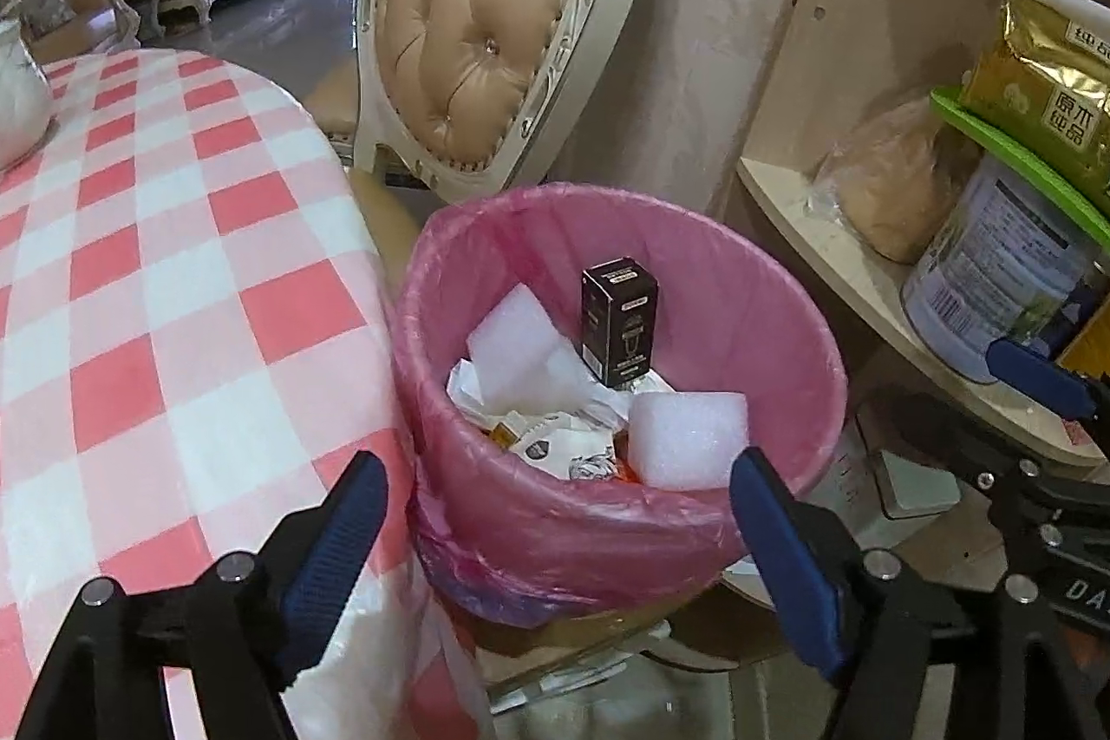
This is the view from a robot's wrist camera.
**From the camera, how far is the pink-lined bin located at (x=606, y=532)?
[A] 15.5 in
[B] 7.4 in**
B

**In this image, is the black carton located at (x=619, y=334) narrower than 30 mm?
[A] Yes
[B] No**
B

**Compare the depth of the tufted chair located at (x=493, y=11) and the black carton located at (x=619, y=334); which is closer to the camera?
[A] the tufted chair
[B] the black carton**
B

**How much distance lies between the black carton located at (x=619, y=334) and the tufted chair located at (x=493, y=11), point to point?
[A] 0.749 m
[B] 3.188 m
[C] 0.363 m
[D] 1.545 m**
C

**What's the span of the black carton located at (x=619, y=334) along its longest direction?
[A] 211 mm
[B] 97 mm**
B

